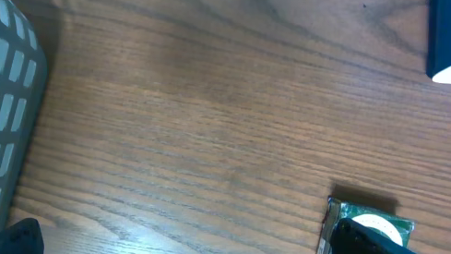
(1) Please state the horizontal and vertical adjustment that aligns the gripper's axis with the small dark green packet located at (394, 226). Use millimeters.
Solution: right by 175 mm and down by 108 mm
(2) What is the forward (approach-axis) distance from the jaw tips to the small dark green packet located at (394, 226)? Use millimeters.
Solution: around 116 mm
